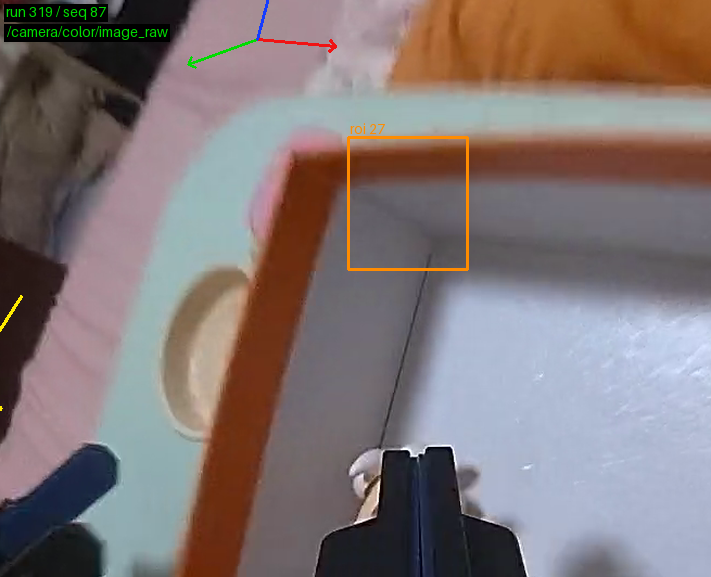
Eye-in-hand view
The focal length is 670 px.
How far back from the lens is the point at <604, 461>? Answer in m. 0.169
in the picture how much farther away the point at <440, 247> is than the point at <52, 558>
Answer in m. 0.061
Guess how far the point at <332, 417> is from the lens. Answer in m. 0.204
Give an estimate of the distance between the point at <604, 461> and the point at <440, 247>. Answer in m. 0.090
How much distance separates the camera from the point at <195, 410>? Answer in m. 0.304
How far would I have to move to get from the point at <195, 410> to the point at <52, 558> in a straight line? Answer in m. 0.143
